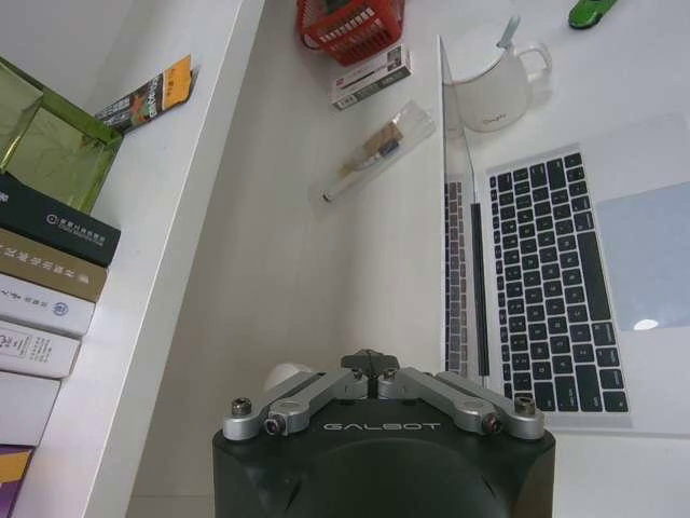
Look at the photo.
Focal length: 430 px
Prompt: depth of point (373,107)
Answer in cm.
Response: It's 71.5 cm away.

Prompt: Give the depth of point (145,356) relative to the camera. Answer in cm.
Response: Estimated at 19.2 cm.

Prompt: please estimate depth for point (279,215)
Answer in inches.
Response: It's about 25.5 in away.

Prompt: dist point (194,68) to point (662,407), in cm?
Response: It's about 44.0 cm.

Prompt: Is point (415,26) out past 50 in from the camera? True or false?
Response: False.

